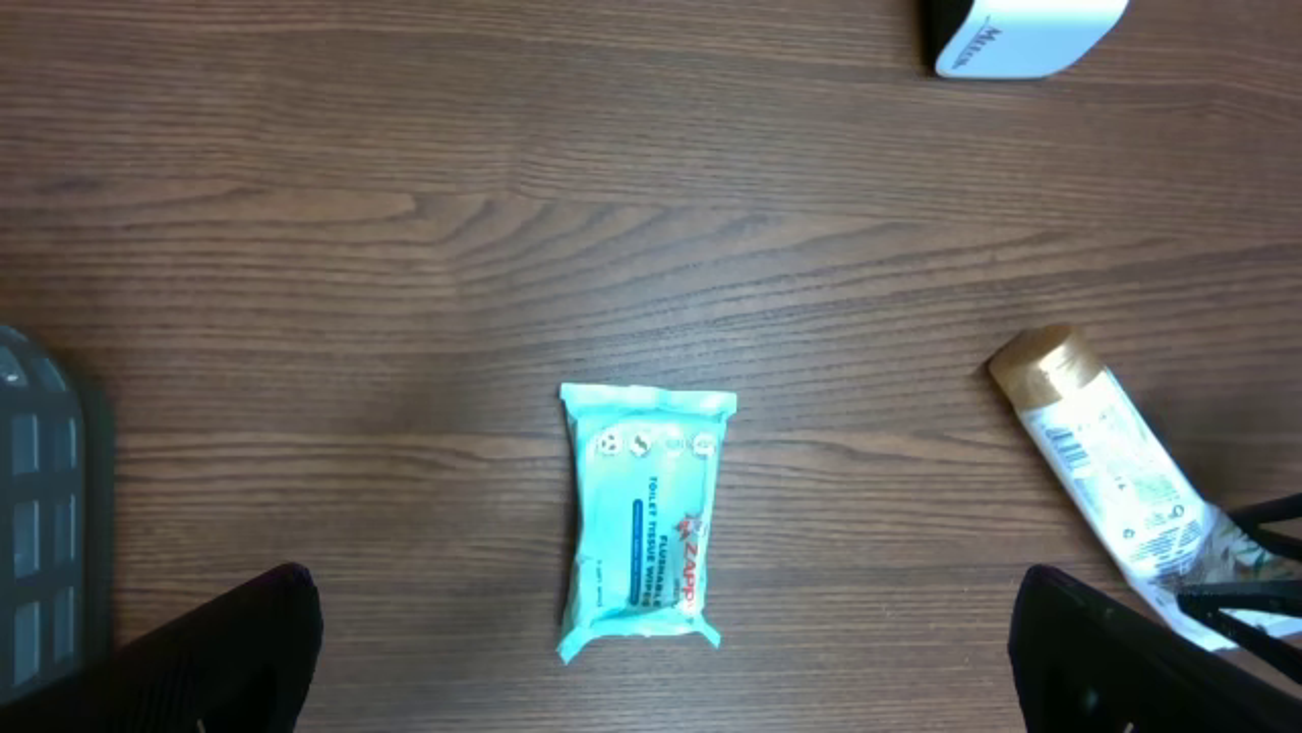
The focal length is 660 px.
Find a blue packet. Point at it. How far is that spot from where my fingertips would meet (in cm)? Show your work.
Where the fingertips would meet: at (648, 602), depth ≈ 9.5 cm
Blue packet: at (643, 428), depth ≈ 31.9 cm
Ahead = object depth - fingertip depth = 31.9 - 9.5 = 22.4 cm
Right of the fingertips ≈ -0.5 cm
Down from the fingertips ≈ -0.5 cm
Straight-line distance = sqrt(ahead^2 + right^2 + down^2) = sqrt(22.4^2 + (-0.5)^2 + (-0.5)^2) = 22.4 cm
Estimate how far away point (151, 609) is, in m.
0.304
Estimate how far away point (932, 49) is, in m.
0.383
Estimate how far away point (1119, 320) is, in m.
0.391
